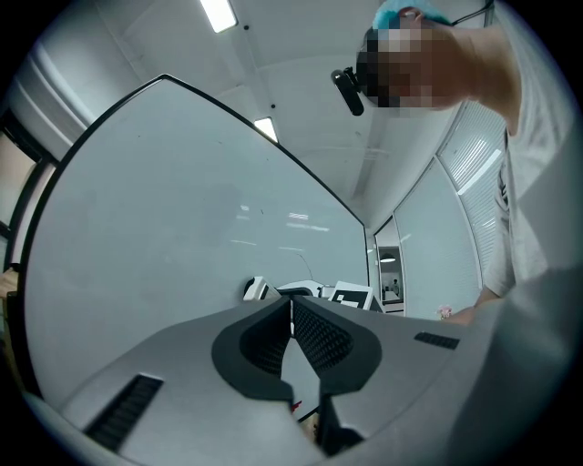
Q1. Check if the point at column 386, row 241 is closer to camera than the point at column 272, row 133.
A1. No

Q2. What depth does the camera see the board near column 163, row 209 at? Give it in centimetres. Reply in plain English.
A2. That's 17.2 cm.

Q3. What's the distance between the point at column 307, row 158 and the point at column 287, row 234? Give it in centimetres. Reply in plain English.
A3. They're about 241.9 cm apart.

